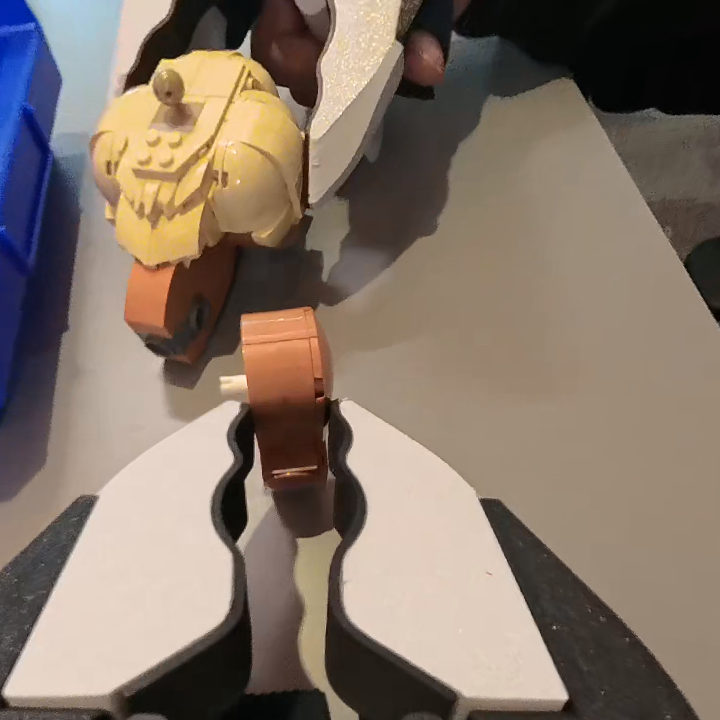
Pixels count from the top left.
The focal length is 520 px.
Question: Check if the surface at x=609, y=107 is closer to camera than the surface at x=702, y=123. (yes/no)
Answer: Yes.

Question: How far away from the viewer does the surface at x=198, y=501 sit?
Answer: 8.6 cm.

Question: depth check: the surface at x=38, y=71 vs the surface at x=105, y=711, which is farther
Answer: The surface at x=38, y=71.

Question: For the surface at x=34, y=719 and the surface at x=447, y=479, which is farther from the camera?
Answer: The surface at x=447, y=479.

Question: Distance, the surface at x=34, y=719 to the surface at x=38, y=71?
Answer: 28.6 cm.

